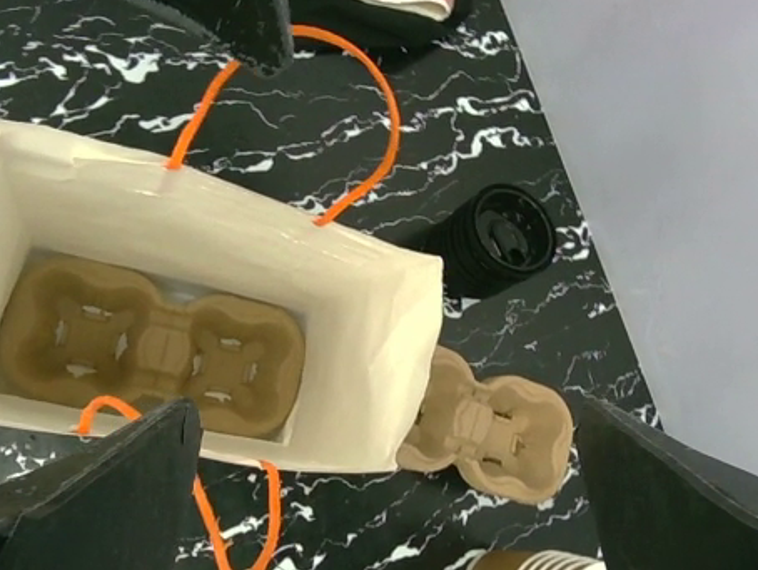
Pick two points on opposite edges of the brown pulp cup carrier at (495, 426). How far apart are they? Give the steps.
True size ≈ 10.5 cm
Opposite edges: (473, 487), (514, 376)
Size in the image = √((514 − 473)² + (487 − 376)²) = 118 px
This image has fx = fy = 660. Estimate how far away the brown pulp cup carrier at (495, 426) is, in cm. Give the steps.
Depth = focal length × true size ÷ size in the image = 660 × 10.5 ÷ 118 = 58.7 cm
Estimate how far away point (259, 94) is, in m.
0.600
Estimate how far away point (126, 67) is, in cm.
55.2
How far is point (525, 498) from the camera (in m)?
0.575
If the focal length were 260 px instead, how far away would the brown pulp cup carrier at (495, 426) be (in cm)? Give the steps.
Depth = focal length × true size ÷ size in the image = 260 × 10.5 ÷ 118 = 23.1 cm
